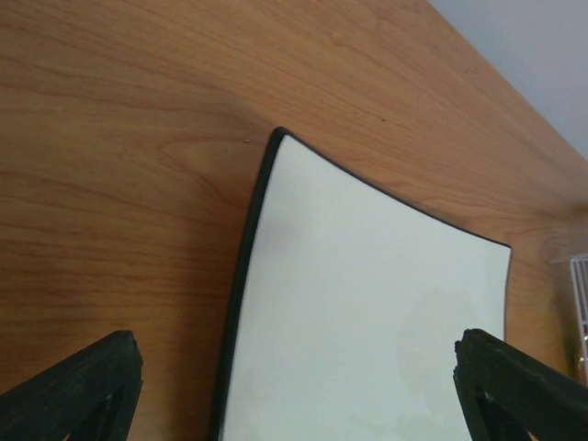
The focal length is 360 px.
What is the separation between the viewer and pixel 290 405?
0.14m

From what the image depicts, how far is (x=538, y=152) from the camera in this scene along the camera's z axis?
0.45m

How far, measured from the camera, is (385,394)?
17.4 centimetres

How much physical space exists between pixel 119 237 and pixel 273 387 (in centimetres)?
7.7

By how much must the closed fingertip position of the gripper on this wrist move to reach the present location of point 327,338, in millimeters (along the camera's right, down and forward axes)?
(14, 15, 60)

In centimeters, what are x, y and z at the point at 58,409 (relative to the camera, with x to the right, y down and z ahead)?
(-4.2, 3.4, 6.4)

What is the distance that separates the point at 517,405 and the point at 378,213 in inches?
4.77

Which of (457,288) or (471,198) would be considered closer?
(457,288)

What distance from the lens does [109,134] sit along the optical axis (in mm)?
116

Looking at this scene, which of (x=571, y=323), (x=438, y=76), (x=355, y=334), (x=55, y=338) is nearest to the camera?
(x=55, y=338)

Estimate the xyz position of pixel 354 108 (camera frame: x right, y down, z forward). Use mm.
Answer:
(36, -65, 206)

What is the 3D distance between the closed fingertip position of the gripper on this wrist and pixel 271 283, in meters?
0.04

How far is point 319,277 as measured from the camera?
15.4 cm

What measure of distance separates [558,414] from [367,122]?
178 mm

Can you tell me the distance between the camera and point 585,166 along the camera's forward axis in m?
0.63

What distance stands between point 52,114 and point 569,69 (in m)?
0.52

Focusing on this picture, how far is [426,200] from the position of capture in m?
0.24

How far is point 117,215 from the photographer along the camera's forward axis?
11.4cm

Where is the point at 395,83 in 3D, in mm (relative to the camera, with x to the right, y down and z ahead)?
(71, -94, 242)

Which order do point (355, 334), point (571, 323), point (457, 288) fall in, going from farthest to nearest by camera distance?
point (571, 323)
point (457, 288)
point (355, 334)

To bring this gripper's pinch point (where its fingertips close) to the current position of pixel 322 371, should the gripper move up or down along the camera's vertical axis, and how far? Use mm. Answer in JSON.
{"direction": "down", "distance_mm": 28}

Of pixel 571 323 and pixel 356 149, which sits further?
pixel 571 323

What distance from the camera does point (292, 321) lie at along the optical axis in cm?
14.3

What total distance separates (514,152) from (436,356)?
0.28 m

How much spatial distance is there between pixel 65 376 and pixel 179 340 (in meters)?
0.05

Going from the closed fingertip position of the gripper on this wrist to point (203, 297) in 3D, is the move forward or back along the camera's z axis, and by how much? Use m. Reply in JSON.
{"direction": "forward", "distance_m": 0.033}
